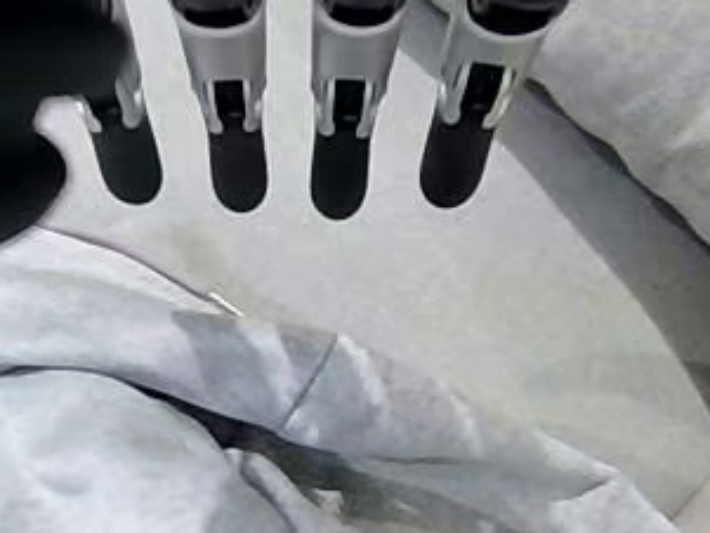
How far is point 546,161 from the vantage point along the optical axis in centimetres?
38.6

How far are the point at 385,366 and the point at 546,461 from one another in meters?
0.049

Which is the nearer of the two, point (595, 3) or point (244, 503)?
point (244, 503)

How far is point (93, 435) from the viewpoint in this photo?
0.148 meters

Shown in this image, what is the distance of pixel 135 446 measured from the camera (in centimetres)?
14.5

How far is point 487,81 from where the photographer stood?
0.457 ft

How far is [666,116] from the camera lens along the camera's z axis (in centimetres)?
32.5

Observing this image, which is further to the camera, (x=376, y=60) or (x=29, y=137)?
(x=376, y=60)

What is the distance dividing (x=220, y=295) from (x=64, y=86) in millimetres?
269

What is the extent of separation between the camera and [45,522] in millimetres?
139

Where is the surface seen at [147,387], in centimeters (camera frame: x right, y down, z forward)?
(-4.8, 2.8, 16.7)

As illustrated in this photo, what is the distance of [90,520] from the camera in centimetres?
13.8

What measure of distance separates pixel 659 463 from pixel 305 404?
0.956ft

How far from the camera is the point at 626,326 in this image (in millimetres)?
395

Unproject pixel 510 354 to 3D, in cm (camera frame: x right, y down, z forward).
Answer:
(7.5, 4.4, 36.9)

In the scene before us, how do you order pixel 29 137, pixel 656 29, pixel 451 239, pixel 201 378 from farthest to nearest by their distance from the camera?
1. pixel 451 239
2. pixel 656 29
3. pixel 201 378
4. pixel 29 137

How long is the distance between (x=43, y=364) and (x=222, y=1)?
9.2 cm

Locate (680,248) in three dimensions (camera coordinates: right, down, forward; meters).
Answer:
(0.168, -0.008, 0.409)

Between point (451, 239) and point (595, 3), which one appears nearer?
point (595, 3)

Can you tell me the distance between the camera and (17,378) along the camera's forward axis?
16.2 cm

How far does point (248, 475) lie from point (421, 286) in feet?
0.747

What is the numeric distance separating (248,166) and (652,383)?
0.304 metres

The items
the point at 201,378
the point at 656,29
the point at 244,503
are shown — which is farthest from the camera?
the point at 656,29
